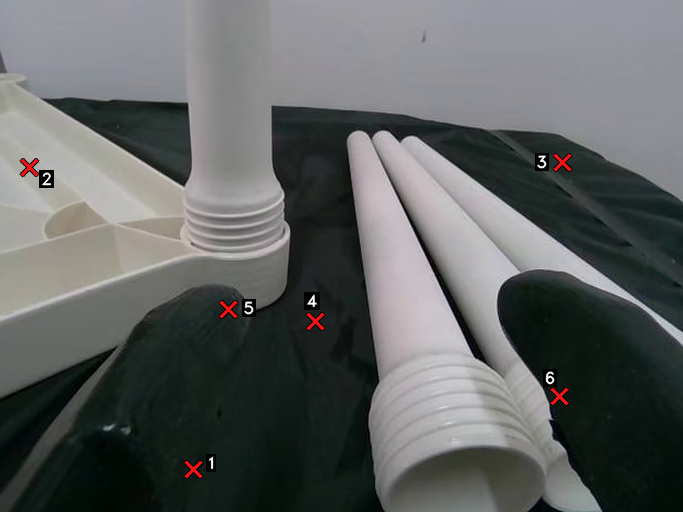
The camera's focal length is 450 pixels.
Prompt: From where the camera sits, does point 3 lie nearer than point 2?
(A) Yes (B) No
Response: (B)

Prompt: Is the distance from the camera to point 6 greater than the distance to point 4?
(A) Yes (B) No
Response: (B)

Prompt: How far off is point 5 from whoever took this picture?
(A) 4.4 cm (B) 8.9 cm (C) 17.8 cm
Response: (B)

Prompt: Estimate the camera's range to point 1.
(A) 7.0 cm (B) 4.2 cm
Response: (A)

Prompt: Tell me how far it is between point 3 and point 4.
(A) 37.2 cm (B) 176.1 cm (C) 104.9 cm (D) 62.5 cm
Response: (A)

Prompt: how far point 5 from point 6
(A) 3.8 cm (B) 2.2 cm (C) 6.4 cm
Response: (C)

